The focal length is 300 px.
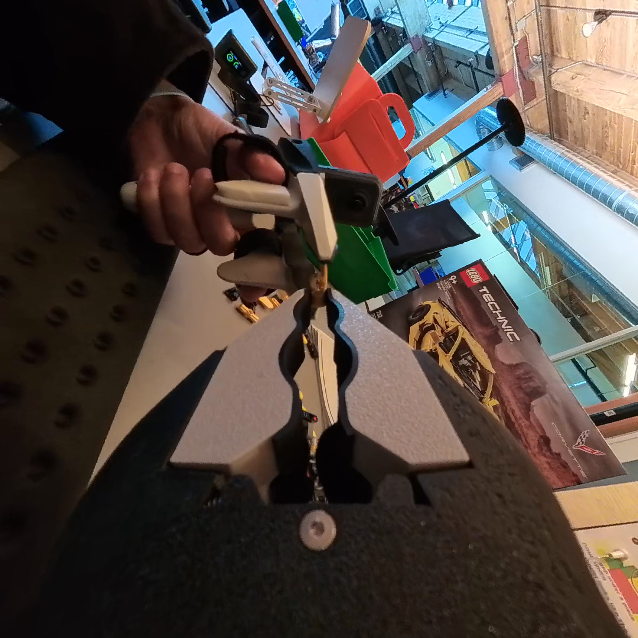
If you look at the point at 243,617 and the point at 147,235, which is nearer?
the point at 243,617

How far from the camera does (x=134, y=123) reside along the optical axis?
209 mm

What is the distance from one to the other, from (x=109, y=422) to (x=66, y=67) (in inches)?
8.21

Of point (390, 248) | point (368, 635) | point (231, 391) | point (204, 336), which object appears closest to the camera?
point (368, 635)

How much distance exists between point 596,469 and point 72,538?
0.541m

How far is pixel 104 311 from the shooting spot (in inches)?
6.81

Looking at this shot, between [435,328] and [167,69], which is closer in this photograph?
[167,69]

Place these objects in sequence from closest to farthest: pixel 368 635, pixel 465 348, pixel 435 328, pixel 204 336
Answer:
pixel 368 635, pixel 204 336, pixel 465 348, pixel 435 328

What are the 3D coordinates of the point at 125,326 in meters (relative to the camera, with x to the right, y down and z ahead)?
(-0.116, 0.005, 0.181)

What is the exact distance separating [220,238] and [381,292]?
0.450 m

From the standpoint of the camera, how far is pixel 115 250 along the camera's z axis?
7.75 inches

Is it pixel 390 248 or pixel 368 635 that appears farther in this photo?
pixel 390 248

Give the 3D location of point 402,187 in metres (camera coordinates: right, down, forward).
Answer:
(1.058, -1.655, 3.782)

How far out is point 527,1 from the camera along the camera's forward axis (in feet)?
12.560

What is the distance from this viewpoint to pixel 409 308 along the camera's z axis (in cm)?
60.7

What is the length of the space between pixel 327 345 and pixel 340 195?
0.234 meters

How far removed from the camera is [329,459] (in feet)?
0.919

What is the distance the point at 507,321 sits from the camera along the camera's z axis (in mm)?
505

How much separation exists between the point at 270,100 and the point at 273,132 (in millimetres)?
191

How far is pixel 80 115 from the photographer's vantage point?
0.200 metres

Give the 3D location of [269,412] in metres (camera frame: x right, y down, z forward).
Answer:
(-0.012, 0.023, 0.074)

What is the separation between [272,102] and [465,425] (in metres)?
1.068

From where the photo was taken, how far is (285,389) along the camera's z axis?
81mm
